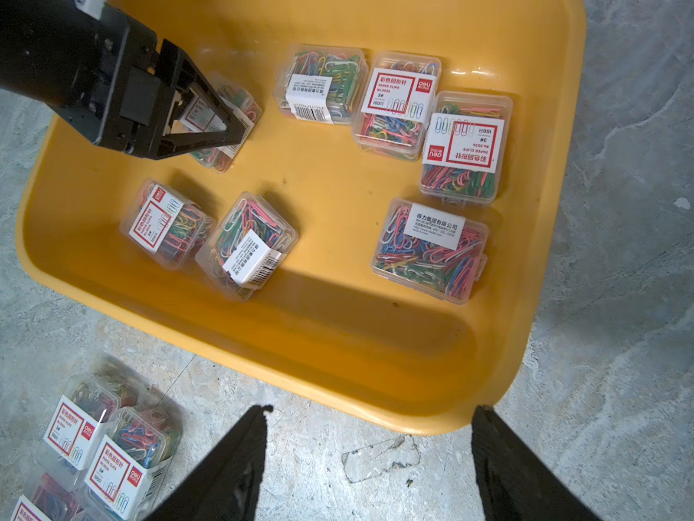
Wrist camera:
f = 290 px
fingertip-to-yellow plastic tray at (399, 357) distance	5 inches
